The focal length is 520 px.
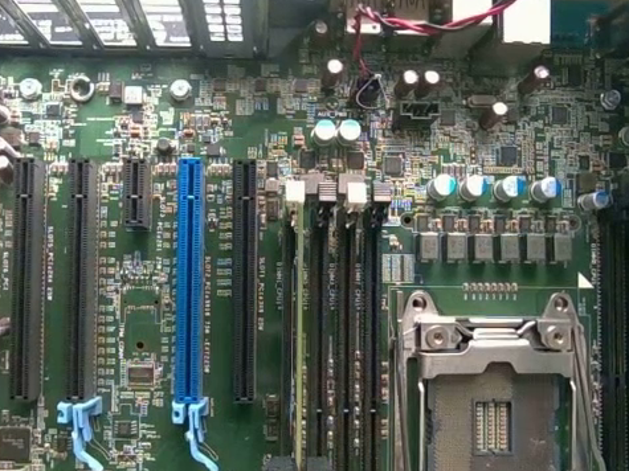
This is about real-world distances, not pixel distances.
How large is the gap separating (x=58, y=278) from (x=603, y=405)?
219mm

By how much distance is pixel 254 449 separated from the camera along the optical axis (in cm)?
19.4

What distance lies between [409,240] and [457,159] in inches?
1.49

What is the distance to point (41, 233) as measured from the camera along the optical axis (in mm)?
191

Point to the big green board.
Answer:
[142, 334]

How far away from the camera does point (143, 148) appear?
0.666 ft

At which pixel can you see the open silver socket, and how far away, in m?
(491, 414), 0.202 m

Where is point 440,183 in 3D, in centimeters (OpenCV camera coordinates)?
(4.8, -2.0, 20.7)

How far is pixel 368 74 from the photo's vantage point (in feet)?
0.64

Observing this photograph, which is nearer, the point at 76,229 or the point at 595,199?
the point at 76,229

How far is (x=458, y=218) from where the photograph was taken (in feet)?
0.69

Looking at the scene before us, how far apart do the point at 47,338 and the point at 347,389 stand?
118 mm

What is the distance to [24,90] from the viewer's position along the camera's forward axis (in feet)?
0.66

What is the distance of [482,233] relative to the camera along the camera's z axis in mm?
208

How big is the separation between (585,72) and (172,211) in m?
0.18

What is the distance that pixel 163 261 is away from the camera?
0.20 meters

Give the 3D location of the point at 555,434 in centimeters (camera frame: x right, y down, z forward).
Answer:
(9.4, 7.8, 20.4)
